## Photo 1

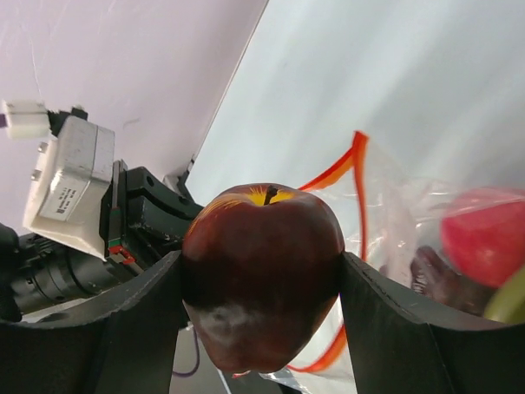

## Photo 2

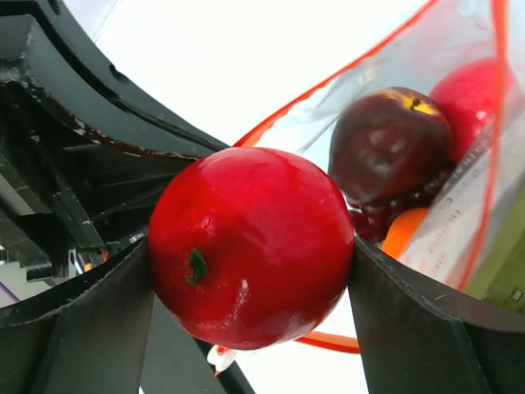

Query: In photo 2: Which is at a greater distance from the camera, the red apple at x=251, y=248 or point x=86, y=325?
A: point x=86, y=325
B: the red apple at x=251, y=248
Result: B: the red apple at x=251, y=248
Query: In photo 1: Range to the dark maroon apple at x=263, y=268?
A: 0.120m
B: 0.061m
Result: A: 0.120m
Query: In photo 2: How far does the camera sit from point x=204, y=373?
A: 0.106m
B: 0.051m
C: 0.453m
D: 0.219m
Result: C: 0.453m
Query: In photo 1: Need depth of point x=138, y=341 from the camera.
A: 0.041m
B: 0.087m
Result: B: 0.087m
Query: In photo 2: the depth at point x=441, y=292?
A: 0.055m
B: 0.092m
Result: B: 0.092m
